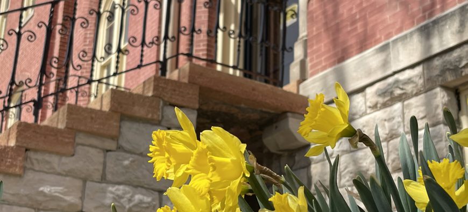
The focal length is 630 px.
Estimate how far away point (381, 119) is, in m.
4.31
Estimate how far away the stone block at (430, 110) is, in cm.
402.7
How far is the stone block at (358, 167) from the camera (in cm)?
448.4
